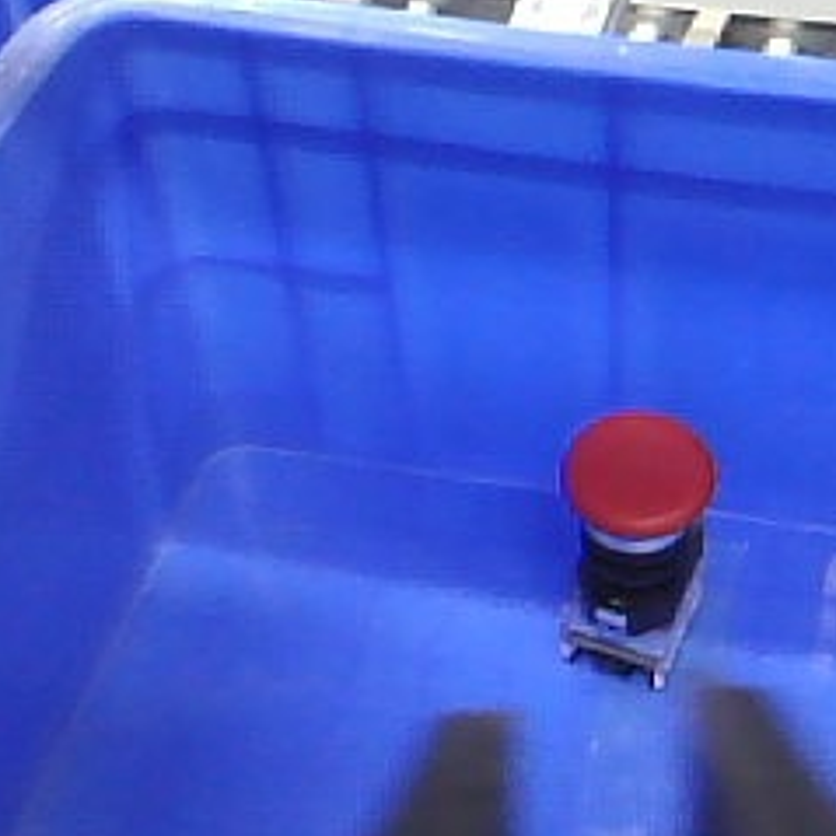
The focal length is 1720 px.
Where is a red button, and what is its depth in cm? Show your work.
Pixel: (638, 466)
Opposite edges: (564, 475), (715, 475)
Size in pixels = 715 - 564 = 151 px
Actual size ≈ 3.7 cm
Distance from the camera = focal length × actual size / size in pixels = 1720 × 3.7 / 151 = 42.1 cm
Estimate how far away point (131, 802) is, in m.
0.451
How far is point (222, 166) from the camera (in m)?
0.457
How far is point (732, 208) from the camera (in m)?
0.430
